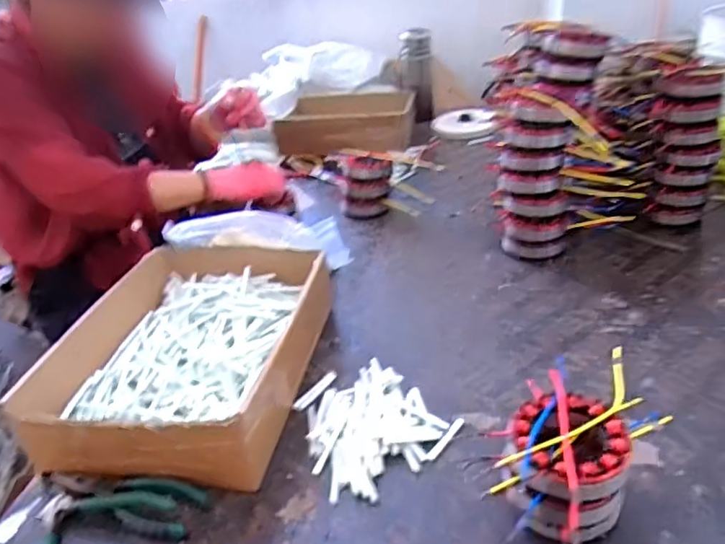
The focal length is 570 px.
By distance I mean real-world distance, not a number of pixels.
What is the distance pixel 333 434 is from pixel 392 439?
0.059 meters

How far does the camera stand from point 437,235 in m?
0.913

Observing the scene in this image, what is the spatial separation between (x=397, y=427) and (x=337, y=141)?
85.4 centimetres

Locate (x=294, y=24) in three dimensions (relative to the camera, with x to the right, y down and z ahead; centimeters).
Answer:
(-22.2, -81.1, 187.2)

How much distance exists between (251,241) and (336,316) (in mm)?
154

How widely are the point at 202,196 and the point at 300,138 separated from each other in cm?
42.2

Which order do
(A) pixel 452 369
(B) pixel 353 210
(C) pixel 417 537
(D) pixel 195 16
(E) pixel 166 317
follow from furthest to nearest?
(D) pixel 195 16
(B) pixel 353 210
(E) pixel 166 317
(A) pixel 452 369
(C) pixel 417 537

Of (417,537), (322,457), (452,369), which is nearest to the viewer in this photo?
(417,537)

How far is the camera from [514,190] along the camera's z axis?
80.0 centimetres

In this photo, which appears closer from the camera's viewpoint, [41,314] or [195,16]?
[41,314]

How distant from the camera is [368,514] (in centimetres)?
49.0

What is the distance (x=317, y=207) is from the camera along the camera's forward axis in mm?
1079

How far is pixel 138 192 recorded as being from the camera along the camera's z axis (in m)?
0.893

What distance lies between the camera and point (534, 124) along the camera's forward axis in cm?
76.7

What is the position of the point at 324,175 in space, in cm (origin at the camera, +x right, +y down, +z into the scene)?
(-7.9, -19.9, 117.6)

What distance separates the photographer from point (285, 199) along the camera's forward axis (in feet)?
3.310

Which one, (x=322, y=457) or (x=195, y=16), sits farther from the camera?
(x=195, y=16)

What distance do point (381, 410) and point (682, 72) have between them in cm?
60.6

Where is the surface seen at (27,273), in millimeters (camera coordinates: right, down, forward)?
(-622, 3, 1062)

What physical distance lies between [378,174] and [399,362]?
425 millimetres

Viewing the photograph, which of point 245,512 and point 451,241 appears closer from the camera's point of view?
point 245,512

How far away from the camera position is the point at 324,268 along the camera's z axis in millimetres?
719

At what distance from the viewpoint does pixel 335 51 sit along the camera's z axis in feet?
5.056
